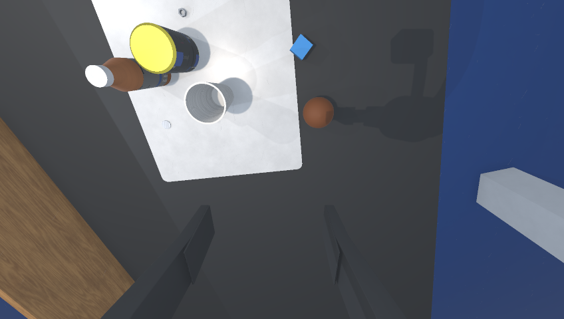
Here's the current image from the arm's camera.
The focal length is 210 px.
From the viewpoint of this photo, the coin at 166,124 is 49 cm away.
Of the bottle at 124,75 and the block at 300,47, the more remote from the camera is the block.
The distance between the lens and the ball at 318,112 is 42 cm.
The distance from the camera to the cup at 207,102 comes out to 44 cm.
